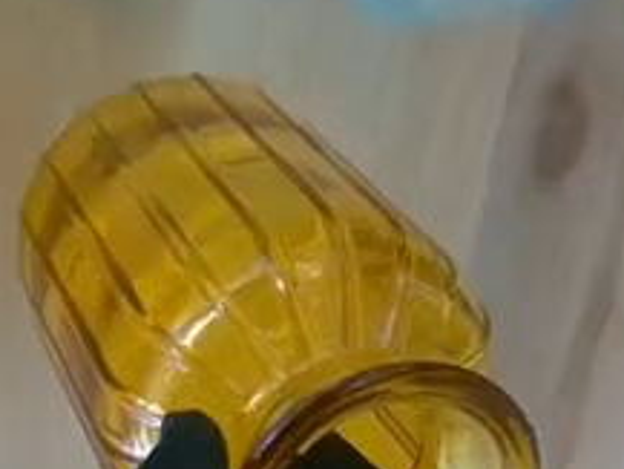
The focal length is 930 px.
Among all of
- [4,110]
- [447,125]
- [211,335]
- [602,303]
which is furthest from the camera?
[602,303]

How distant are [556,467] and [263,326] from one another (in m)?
0.252

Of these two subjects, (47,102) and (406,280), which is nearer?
(406,280)

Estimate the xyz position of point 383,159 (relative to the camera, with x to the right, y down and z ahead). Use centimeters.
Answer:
(1.7, -1.9, 24.8)

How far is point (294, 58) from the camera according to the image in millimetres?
237

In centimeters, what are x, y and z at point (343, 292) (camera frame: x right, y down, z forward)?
(0.3, 0.7, 11.2)

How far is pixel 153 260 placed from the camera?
0.119 metres

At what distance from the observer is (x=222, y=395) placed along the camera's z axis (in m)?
0.105

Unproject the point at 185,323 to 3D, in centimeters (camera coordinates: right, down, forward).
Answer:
(-1.5, 1.1, 11.0)

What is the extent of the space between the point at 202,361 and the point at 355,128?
0.474ft

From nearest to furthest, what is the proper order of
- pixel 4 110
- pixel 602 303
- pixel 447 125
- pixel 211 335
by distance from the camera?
pixel 211 335 < pixel 4 110 < pixel 447 125 < pixel 602 303

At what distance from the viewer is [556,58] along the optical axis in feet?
1.014

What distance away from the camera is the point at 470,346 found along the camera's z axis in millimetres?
119

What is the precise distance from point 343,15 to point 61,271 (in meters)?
0.130

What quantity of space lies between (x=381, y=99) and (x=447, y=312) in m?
0.134

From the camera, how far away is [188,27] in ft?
0.746

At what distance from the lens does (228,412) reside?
104 millimetres

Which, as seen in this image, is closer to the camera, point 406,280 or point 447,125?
point 406,280

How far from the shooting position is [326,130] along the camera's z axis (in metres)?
0.242

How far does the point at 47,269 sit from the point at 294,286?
0.045m

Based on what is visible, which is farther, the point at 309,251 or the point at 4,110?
the point at 4,110

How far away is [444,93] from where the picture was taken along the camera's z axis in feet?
0.821
